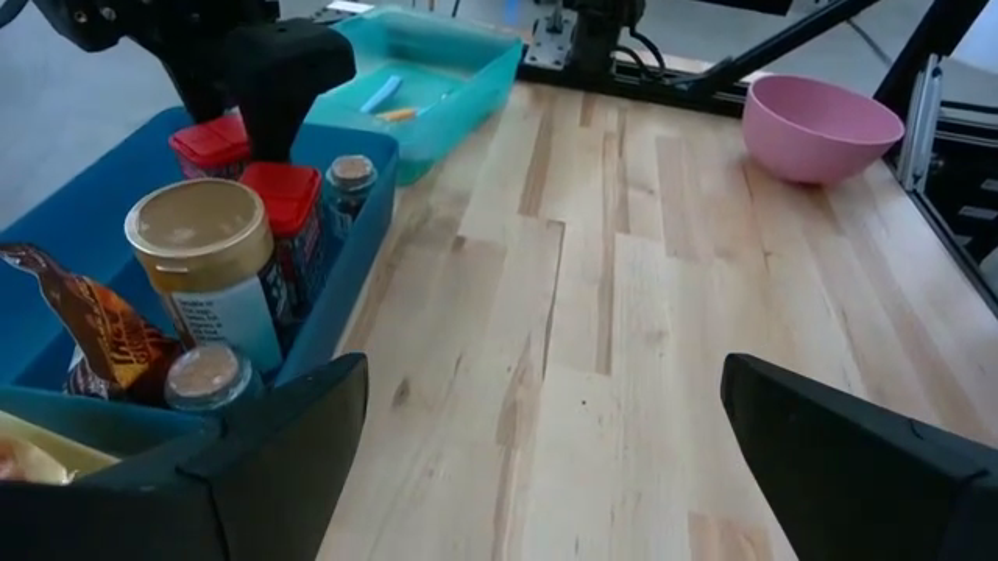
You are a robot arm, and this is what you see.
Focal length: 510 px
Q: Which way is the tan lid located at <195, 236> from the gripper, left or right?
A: left
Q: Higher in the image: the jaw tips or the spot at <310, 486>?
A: the jaw tips
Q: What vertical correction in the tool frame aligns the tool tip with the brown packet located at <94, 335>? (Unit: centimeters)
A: 3.2 centimetres down
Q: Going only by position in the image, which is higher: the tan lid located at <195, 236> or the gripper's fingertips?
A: the tan lid located at <195, 236>
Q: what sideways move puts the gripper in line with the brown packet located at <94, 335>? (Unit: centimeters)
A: 17.5 centimetres left
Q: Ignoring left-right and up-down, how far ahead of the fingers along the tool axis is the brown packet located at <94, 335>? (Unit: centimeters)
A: roughly 8.5 centimetres
